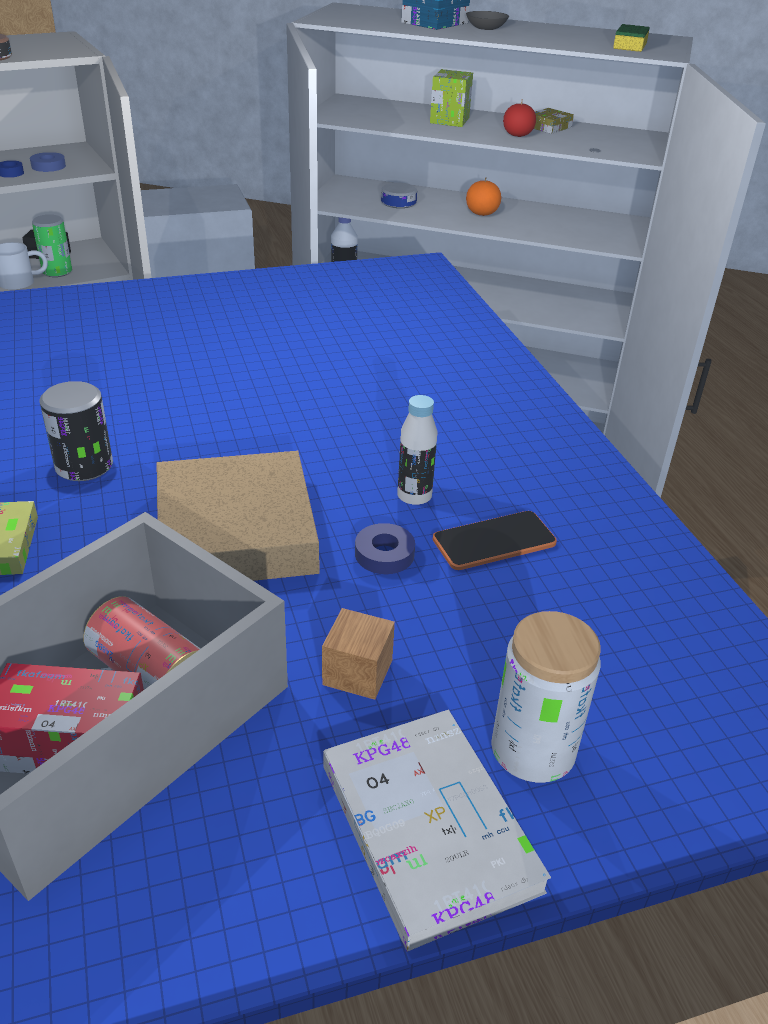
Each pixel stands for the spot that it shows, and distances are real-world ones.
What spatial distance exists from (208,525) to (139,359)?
1.652ft

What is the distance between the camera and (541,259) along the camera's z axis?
230.0 centimetres

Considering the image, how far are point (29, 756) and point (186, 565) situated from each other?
0.23 meters

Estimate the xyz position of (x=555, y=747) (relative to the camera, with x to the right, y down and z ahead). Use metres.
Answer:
(0.152, 0.208, 0.810)

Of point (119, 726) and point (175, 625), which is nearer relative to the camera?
point (119, 726)

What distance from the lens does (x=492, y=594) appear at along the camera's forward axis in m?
1.05

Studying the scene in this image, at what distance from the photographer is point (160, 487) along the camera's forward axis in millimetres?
1101

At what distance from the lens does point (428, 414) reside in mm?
1102

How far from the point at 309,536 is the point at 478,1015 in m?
0.76

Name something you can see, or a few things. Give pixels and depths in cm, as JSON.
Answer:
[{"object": "phone", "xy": [493, 540], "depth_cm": 110.9}, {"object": "bottle", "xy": [417, 452], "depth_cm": 112.3}]

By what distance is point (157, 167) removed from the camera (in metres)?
3.86

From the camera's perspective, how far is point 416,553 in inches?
43.20

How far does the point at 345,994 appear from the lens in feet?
2.33

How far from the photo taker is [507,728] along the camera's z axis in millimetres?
821

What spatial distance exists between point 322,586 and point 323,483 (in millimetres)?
198

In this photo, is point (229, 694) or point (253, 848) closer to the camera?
point (253, 848)

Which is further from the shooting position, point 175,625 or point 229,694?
point 175,625

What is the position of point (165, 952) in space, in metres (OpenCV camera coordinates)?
(-0.170, 0.343, 0.712)
